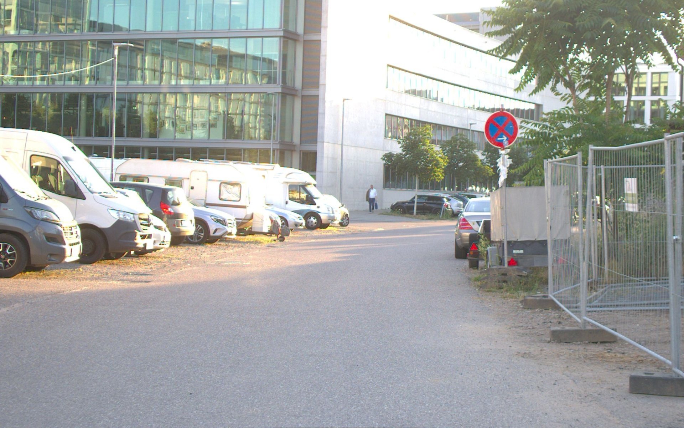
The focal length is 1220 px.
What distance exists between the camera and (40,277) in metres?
20.2

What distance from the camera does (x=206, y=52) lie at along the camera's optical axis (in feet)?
256

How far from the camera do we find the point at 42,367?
10.3 m

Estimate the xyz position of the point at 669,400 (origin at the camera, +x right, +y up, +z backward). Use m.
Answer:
(2.51, -1.44, -9.29)

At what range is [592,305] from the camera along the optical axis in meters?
15.8

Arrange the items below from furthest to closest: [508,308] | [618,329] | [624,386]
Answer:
[508,308]
[618,329]
[624,386]

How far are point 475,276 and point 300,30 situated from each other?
5533 centimetres

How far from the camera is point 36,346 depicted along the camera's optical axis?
1157 centimetres

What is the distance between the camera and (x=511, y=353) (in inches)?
466

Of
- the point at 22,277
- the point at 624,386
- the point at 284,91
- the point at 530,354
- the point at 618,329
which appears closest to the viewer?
the point at 624,386

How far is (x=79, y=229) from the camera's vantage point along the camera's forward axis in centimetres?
2097

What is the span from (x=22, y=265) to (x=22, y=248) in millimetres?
272

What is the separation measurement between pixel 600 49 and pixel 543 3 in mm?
2103

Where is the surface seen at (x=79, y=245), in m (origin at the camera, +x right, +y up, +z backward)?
(-4.39, -0.60, -20.61)

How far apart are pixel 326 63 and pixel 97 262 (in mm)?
54577

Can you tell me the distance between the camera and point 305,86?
7741 cm

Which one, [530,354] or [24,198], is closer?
[530,354]

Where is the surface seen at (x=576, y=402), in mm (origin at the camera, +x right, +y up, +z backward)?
(1765, -1428, -9101)

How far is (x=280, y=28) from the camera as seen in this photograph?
76.0 m

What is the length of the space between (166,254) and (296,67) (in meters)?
51.1

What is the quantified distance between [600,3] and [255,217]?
66.8 feet

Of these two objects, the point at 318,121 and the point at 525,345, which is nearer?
the point at 525,345

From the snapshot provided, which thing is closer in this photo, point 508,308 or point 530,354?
point 530,354
